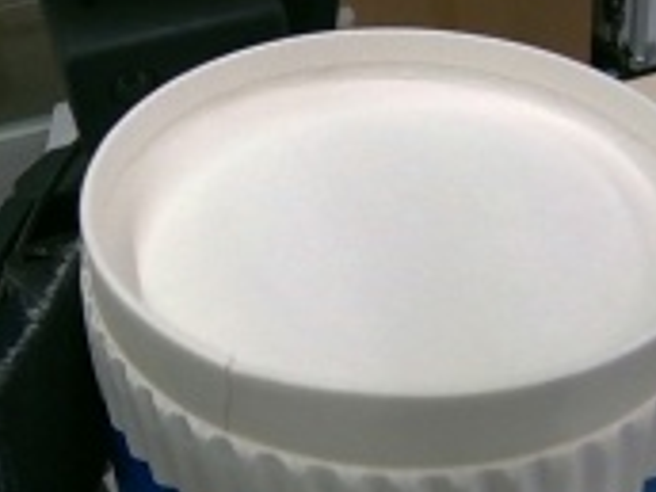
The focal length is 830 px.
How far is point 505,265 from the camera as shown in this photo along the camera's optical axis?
0.076 meters

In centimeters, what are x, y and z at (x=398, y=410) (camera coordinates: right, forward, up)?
(0.5, 6.2, -1.2)

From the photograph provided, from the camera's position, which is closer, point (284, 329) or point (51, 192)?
point (284, 329)

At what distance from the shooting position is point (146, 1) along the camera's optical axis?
16.0 cm

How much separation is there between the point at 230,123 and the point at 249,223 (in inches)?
0.64

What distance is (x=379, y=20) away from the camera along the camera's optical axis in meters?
1.978

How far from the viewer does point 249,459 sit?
66mm

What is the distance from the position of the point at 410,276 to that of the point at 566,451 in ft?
0.067

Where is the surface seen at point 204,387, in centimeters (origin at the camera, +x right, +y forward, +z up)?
(-1.0, 6.5, -1.1)

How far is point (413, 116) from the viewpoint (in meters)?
0.092

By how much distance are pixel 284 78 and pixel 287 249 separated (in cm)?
2.8

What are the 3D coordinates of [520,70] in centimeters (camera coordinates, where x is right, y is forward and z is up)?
(2.2, 9.6, 1.9)

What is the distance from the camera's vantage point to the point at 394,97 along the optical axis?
0.311 feet

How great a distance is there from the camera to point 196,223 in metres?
0.080

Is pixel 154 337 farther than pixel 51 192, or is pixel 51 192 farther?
pixel 51 192

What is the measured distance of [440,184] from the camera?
0.084 m

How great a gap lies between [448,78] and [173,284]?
1.65 inches

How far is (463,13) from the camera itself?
6.596 feet

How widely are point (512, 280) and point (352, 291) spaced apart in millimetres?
14
